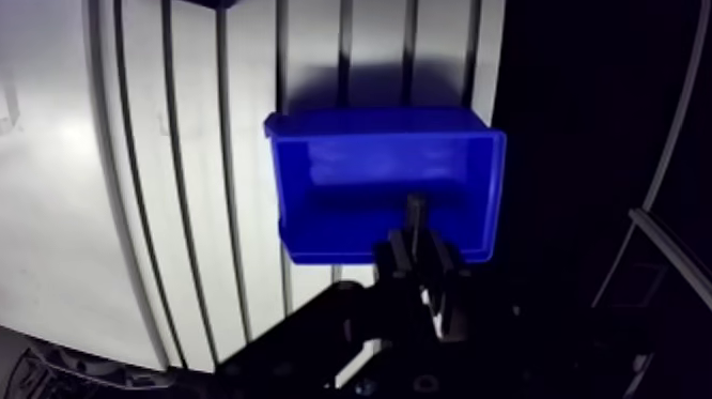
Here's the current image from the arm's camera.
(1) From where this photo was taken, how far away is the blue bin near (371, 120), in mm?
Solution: 288 mm.
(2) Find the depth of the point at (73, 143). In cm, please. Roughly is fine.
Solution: 33 cm.
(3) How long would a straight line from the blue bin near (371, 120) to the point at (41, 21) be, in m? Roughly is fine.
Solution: 0.32 m.
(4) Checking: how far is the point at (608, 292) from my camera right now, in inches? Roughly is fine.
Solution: 63 in.
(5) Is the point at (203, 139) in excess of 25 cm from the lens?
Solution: Yes.
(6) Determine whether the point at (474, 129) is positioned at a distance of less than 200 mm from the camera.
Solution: No.
